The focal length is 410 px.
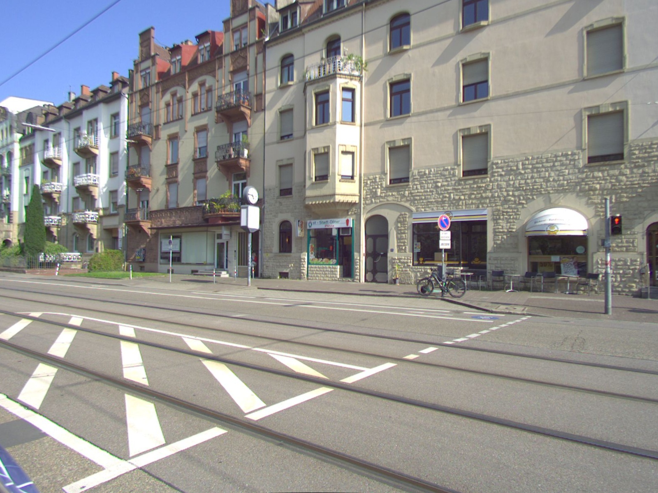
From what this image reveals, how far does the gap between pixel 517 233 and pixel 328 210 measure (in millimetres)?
9603

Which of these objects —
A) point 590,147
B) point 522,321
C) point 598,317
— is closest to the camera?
point 522,321

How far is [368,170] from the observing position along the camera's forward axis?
2235cm

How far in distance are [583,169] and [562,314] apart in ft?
24.5

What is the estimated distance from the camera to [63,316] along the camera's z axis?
32.2ft

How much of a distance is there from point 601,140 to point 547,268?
5480 mm

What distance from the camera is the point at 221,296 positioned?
18.3 m

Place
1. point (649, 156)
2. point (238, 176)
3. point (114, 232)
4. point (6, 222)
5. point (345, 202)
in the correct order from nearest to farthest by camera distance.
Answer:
point (649, 156) → point (345, 202) → point (238, 176) → point (114, 232) → point (6, 222)

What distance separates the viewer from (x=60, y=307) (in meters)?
11.7

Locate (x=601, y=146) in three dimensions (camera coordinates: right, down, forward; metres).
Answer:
(10.89, -3.90, 16.73)

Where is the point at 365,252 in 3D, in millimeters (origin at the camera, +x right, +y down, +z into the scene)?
(1998, 339, 22596)

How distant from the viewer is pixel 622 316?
11.9 meters

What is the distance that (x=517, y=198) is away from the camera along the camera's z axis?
18186 mm

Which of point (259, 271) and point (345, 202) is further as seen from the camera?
point (259, 271)

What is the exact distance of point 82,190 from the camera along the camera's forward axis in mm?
39404

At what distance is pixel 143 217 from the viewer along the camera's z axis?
36.8m

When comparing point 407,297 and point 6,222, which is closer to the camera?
point 407,297

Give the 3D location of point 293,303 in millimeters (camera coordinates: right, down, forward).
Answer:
(-1316, 2061, 15238)

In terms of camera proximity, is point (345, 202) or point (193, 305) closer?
point (193, 305)

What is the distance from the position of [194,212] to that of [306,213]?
420 inches

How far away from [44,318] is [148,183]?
26.5 m

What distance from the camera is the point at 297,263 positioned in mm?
24745

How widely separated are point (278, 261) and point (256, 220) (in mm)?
4657
